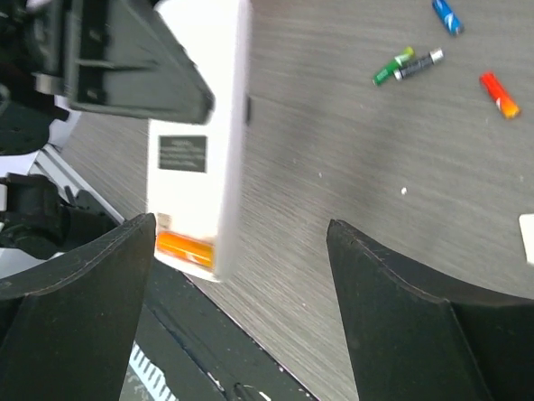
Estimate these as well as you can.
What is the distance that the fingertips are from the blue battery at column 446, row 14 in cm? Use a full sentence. The distance from the fingertips to the blue battery at column 446, row 14 is 30 cm.
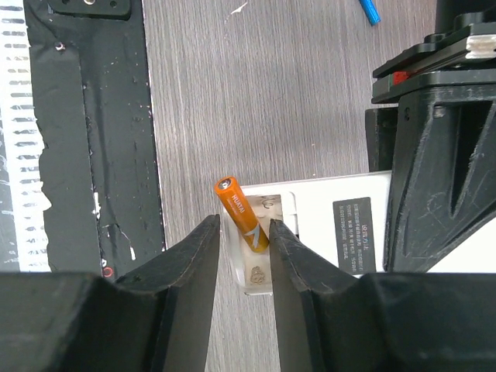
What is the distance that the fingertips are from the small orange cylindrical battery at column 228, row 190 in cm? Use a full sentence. The distance from the fingertips to the small orange cylindrical battery at column 228, row 190 is 3 cm.
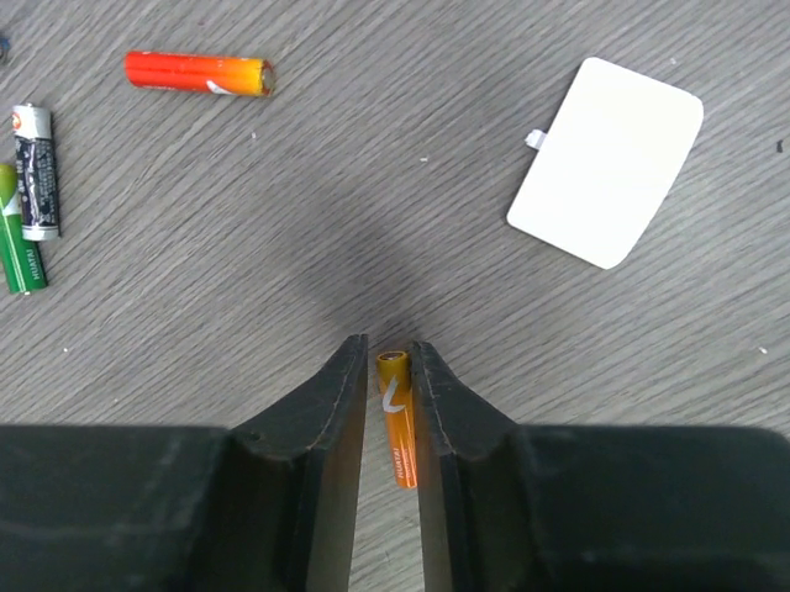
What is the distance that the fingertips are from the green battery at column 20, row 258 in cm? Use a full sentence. The distance from the fingertips to the green battery at column 20, row 258 is 13 cm.
